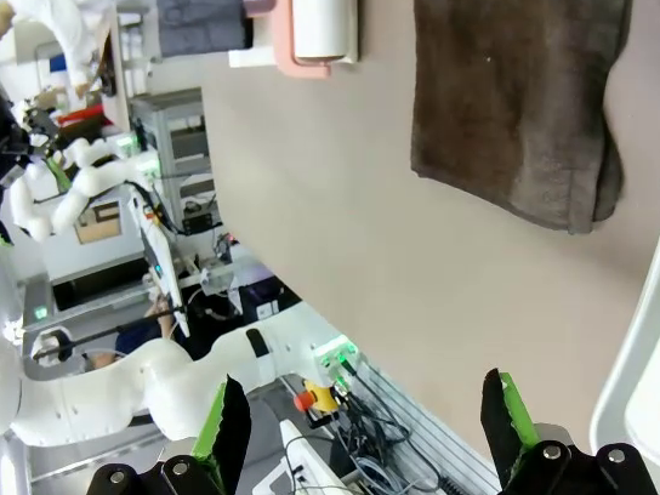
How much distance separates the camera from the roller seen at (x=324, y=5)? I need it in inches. Approximately 12.5 inches
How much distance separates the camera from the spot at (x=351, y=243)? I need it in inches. Approximately 18.6 inches
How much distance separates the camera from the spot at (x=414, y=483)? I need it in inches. Approximately 30.4 inches
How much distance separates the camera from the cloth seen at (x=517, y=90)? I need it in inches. Approximately 9.3 inches
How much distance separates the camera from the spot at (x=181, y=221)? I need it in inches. Approximately 81.5 inches
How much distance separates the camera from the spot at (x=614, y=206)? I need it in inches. Approximately 8.4 inches
